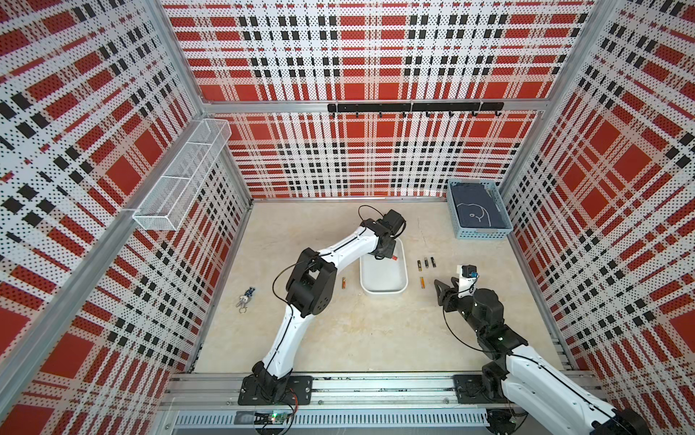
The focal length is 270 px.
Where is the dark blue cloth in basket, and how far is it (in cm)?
(475, 207), 108.5 cm
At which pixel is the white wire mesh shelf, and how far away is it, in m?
(164, 208), 0.693 m
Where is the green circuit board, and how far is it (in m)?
(279, 417), 0.699 m
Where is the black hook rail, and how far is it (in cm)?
(498, 107), 90.3 cm
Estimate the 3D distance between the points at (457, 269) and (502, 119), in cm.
61.2
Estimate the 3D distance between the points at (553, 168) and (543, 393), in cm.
73.8
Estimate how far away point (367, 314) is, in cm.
89.8
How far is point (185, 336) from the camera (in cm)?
84.6
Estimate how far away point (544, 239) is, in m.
0.975
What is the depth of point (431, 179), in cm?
122.9
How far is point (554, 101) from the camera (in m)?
0.889
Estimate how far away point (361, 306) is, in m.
0.914
